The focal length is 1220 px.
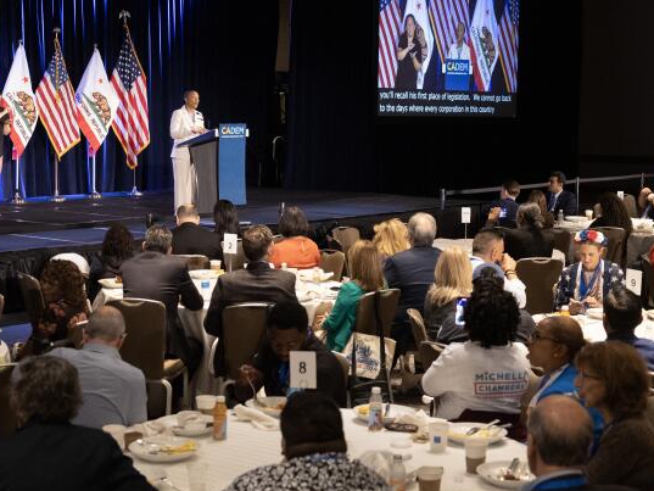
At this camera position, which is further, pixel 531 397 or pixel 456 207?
pixel 456 207

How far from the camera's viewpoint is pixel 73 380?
3791mm

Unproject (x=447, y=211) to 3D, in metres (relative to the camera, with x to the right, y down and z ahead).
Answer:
(1.54, -0.44, 15.64)

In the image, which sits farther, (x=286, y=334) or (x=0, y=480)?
(x=286, y=334)

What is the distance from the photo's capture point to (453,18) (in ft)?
60.6

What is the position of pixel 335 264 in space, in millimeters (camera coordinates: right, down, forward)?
(63, 145, 9062)

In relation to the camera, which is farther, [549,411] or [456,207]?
[456,207]

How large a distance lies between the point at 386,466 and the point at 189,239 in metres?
5.23

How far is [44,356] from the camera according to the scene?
399 centimetres

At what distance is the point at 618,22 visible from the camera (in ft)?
76.7

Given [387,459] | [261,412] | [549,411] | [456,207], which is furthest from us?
[456,207]

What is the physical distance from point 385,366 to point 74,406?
3.76 metres

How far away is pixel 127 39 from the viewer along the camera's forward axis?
1730 centimetres

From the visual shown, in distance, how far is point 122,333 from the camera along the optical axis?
5.01 m

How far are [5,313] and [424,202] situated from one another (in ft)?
23.0

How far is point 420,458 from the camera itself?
444 cm

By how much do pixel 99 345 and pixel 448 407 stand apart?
4.92 feet

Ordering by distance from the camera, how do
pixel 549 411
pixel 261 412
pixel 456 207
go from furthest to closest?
1. pixel 456 207
2. pixel 261 412
3. pixel 549 411

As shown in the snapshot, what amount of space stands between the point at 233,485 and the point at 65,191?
1393cm

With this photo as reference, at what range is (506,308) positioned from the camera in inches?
200

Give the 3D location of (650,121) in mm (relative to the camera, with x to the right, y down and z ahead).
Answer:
(6115, -2345, 23255)

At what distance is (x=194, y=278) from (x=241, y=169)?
631 cm

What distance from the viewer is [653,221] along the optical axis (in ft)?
42.4
